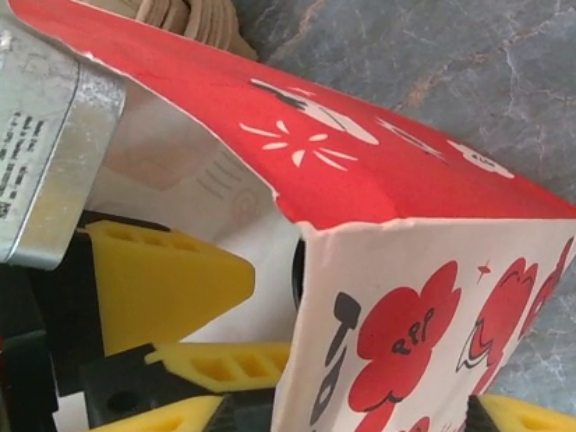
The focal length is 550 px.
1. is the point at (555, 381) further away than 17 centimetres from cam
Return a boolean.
true
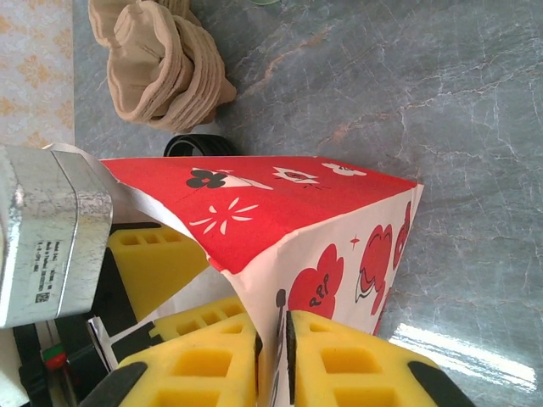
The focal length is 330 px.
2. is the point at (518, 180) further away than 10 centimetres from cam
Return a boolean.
true
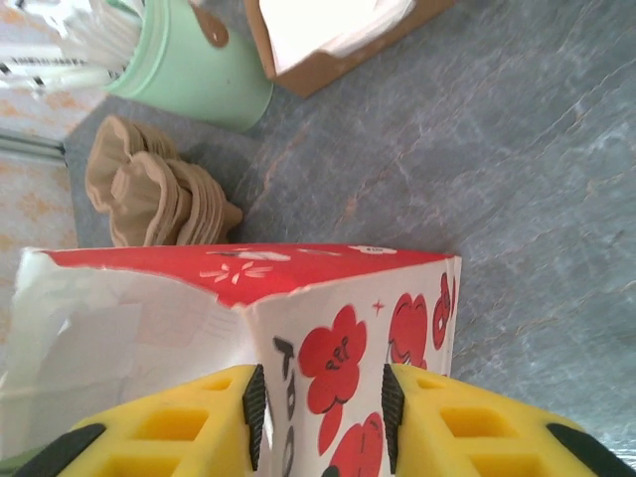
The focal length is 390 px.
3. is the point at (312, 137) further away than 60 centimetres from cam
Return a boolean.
false
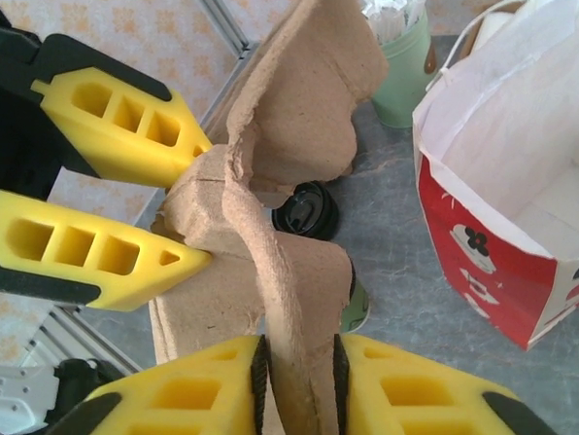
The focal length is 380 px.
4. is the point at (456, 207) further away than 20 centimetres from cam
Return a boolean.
true
